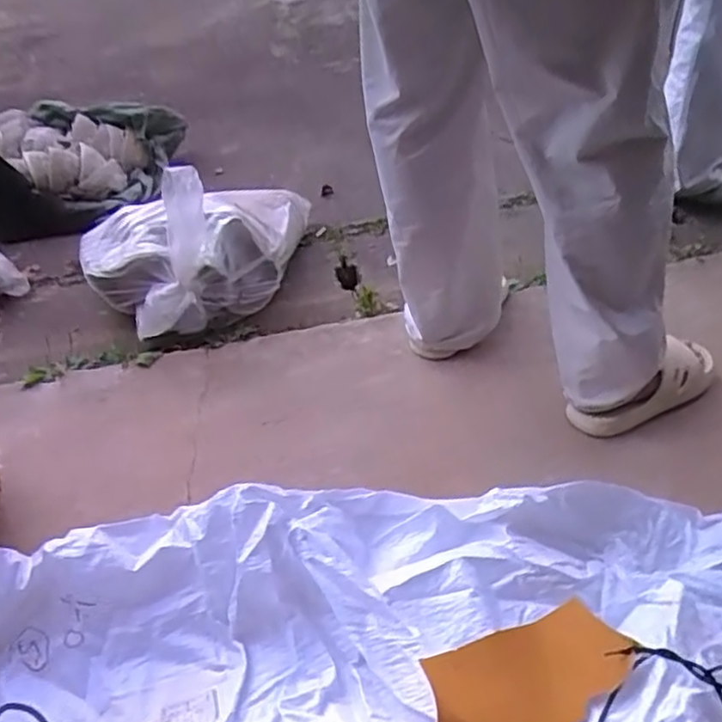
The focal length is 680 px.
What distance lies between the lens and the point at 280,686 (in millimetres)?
771

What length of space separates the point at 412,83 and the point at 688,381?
0.637 metres

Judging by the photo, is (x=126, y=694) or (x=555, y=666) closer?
(x=555, y=666)

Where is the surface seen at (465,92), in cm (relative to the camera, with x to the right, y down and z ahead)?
(15.7, -40.4, 101.5)

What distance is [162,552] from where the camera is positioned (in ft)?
2.818

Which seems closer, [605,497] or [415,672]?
[415,672]

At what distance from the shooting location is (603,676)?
0.680 metres

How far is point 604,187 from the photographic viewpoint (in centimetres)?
87.5

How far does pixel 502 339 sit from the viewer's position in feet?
4.157

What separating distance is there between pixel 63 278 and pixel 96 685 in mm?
1040

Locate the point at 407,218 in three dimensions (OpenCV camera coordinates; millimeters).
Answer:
(78, -236, 1120)

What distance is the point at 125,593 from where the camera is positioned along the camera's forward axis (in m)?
0.830

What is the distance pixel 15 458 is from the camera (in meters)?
1.107

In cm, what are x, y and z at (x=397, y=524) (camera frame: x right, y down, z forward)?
(4.9, 22.2, 91.4)

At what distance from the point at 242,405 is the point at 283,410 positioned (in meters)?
0.085

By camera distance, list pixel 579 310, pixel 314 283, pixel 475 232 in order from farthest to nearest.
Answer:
pixel 314 283
pixel 475 232
pixel 579 310

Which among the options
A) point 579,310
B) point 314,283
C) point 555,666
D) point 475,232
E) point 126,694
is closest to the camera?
point 555,666

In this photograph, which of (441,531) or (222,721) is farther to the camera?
(441,531)

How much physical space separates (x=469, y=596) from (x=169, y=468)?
1.750ft

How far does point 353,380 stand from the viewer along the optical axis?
47.78 inches

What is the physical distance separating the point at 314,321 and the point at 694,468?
73.5cm

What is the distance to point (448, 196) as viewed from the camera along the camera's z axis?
1.032 m

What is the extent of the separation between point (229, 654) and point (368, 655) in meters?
0.176
